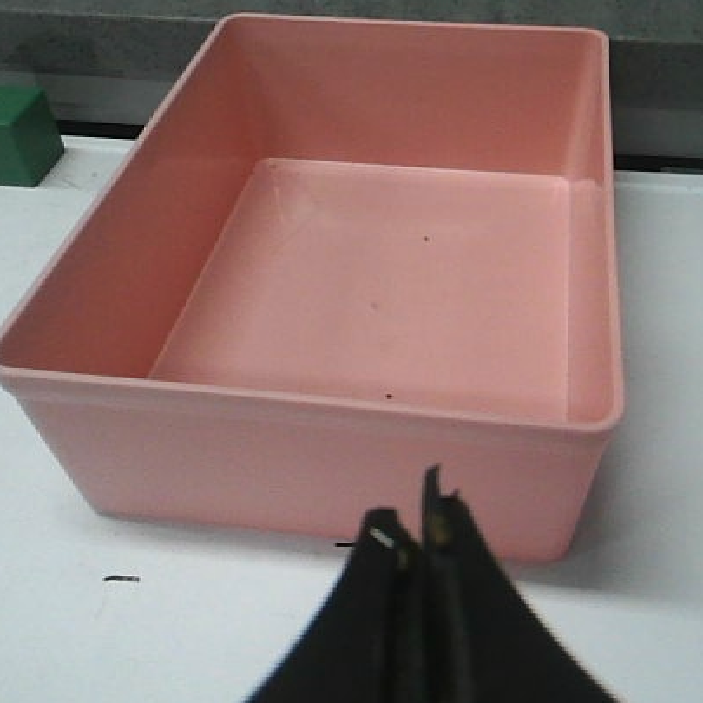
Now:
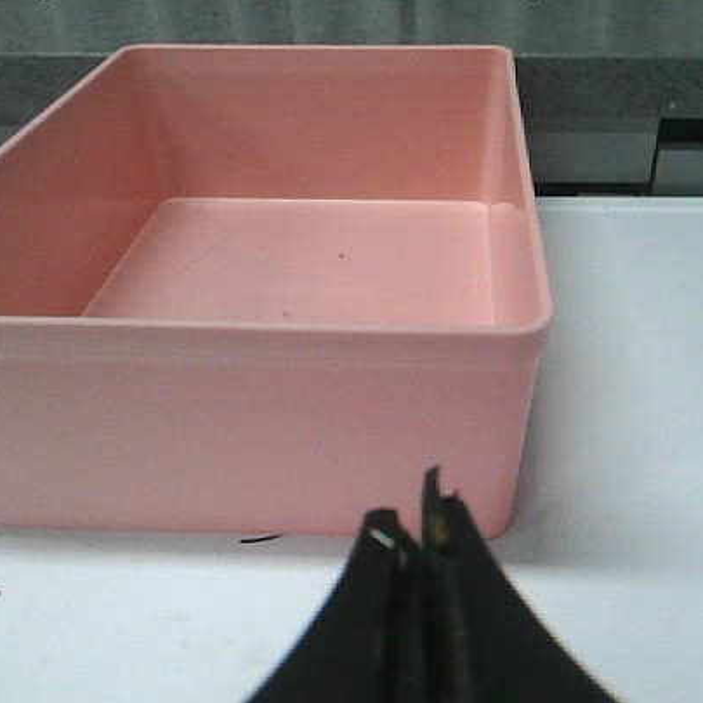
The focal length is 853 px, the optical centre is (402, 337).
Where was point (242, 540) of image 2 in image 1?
[336, 544]
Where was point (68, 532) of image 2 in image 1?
[191, 524]
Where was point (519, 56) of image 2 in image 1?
[615, 39]
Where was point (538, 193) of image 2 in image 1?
[622, 171]
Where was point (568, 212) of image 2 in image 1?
[651, 192]
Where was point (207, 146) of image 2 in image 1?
[301, 113]
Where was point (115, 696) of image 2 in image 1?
[236, 682]
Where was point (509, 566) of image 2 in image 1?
[565, 589]
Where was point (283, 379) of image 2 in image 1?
[380, 444]
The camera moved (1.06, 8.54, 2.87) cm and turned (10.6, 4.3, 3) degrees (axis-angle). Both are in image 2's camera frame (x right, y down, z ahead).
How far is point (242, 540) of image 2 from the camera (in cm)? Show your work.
Match in image 1: (336, 544)
Lens distortion: small
With the camera's turn undone = (336, 544) rotated by (-10.6, -4.3, -3) degrees = (281, 729)
Shift in y = 729 - 540 = 189 px
Pixels from centre = 729 - 337 = 392 px
Depth = (focal length · move down - pixels from centre · move ahead) / shift = (853 · 8.54 - 392 · 2.87) / 189 = (7284.62 - 1125.04) / 189 = 6159.58 / 189 = 32.6 cm
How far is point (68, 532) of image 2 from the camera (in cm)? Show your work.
Match in image 1: (191, 524)
Lens distortion: small
With the camera's turn undone = (191, 524) rotated by (-10.6, -4.3, -3) degrees = (121, 719)
Shift in y = 719 - 532 = 187 px
Pixels from centre = 719 - 337 = 382 px
Depth = (focal length · move down - pixels from centre · move ahead) / shift = (853 · 8.54 - 382 · 2.87) / 187 = (7284.62 - 1096.34) / 187 = 6188.28 / 187 = 33.1 cm
